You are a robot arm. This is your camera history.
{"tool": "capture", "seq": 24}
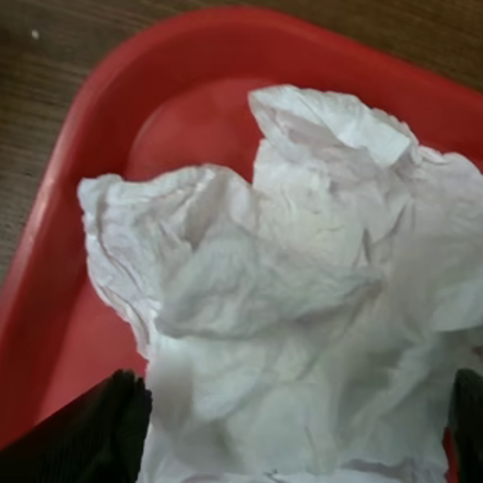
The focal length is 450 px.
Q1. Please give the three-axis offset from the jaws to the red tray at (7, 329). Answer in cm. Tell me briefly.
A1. 6.8 centimetres left, 0.5 centimetres up and 1.5 centimetres forward.

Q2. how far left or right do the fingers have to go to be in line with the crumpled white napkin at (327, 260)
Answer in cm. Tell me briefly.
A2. Something like 0.8 centimetres right.

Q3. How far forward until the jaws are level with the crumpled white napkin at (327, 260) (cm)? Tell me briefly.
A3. 2.8 centimetres forward.

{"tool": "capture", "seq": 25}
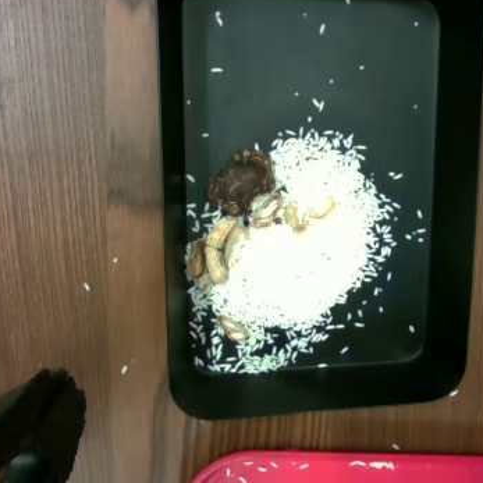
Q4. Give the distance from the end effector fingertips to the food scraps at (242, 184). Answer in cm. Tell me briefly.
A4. Estimated at 19.5 centimetres.

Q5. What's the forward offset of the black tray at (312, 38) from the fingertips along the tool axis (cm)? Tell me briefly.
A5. Approx. 24.1 centimetres.

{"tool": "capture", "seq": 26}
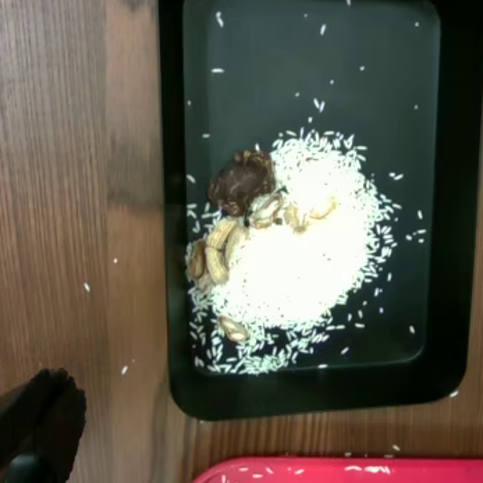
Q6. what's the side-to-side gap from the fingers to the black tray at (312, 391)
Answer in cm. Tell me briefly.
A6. Probably 0.9 centimetres right.

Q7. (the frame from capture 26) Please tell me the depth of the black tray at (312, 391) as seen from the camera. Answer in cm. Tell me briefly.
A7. 31.4 centimetres from the camera.

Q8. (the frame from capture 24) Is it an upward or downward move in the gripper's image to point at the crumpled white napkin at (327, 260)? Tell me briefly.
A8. Needs to go up.

